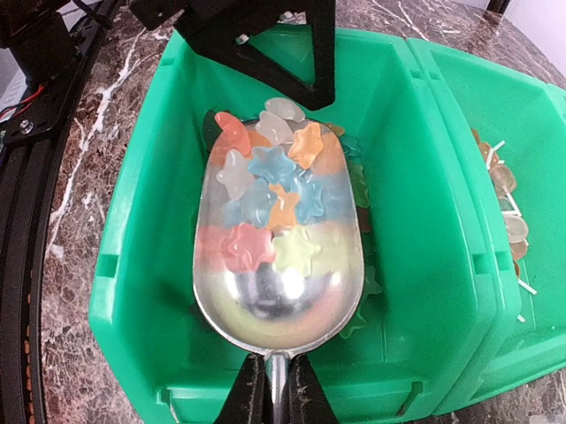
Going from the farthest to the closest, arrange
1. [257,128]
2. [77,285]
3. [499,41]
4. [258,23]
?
[499,41], [77,285], [257,128], [258,23]

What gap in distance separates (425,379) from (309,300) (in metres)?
0.06

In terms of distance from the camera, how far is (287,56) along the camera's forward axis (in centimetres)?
13.8

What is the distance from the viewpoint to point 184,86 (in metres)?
0.12

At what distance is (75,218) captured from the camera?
0.576 ft

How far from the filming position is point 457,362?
0.08m

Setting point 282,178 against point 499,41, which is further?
point 499,41

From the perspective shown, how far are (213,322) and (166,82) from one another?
91 millimetres

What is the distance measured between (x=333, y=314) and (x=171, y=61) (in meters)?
0.12

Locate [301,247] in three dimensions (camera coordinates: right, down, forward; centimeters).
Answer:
(0.9, 1.2, 10.0)

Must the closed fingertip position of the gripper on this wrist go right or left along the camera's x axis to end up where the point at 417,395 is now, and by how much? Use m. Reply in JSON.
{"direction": "right", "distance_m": 0.052}

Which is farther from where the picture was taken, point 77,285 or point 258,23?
point 77,285

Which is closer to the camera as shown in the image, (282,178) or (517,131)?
(282,178)

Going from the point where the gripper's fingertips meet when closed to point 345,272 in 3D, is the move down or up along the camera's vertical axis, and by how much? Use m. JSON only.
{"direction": "up", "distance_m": 0.032}

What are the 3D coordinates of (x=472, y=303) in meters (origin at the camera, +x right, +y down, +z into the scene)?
(0.059, 0.027, 0.075)

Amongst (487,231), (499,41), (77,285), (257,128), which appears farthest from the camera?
(499,41)

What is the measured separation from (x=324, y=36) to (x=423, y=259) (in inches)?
4.03

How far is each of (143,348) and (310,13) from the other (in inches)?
5.44

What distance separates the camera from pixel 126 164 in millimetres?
92

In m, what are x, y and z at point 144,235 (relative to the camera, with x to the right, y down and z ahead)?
(-0.041, 0.007, 0.090)

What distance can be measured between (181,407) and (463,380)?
104 mm

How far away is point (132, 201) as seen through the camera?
8.5 centimetres

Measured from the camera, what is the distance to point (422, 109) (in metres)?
0.11

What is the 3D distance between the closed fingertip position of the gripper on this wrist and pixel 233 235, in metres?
0.05

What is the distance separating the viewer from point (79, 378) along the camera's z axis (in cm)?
13.0

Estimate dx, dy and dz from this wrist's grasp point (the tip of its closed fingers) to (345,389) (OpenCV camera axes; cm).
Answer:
(2.5, 1.2, 0.0)

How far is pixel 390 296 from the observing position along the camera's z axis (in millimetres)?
137
